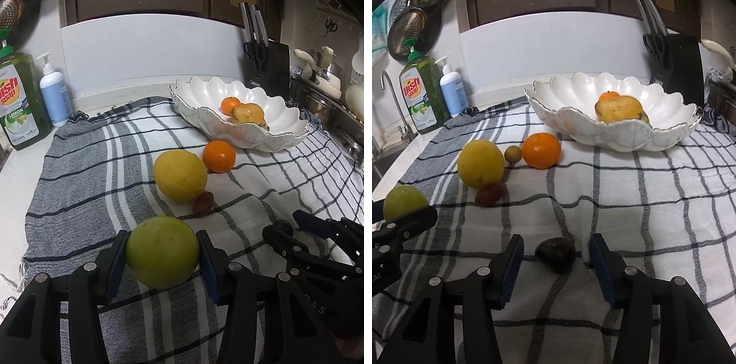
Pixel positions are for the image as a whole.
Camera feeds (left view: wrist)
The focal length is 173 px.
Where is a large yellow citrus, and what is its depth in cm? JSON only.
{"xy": [180, 175], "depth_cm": 16.2}
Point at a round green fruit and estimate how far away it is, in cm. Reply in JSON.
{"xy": [162, 252], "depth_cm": 8.6}
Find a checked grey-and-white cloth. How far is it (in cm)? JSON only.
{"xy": [74, 179], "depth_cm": 22.0}
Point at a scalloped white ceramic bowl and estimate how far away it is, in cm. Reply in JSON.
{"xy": [200, 112], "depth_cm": 21.8}
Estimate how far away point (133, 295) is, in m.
0.129
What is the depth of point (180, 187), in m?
0.164
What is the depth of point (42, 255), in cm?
14.4
